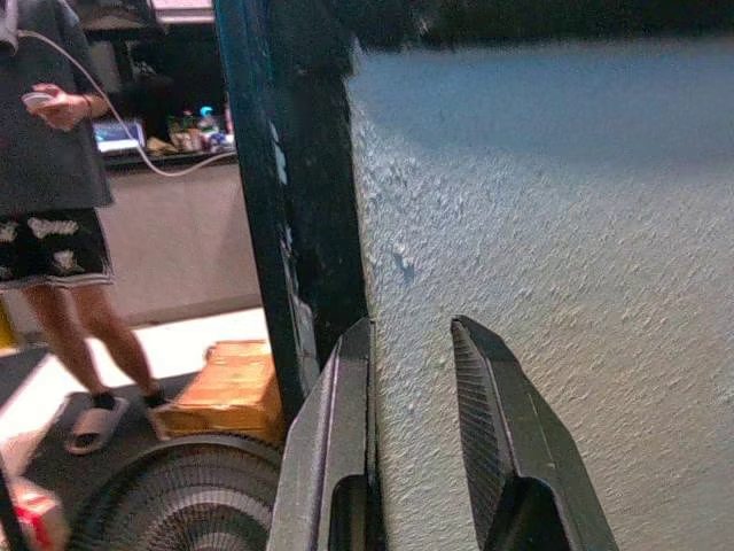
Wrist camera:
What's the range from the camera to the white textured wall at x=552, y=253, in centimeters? 18.0
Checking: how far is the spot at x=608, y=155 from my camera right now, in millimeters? 172
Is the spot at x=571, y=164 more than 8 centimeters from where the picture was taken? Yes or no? yes
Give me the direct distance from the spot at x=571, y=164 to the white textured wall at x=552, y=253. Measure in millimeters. 34
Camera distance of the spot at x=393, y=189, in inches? 5.8
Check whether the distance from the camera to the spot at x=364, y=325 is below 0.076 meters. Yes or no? no
